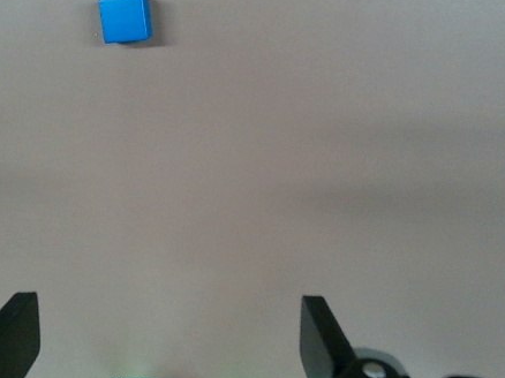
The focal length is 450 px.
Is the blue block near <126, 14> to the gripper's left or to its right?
left

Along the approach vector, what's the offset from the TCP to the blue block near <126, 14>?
344 millimetres

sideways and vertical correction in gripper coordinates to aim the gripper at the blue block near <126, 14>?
left: 71 millimetres, up: 162 millimetres

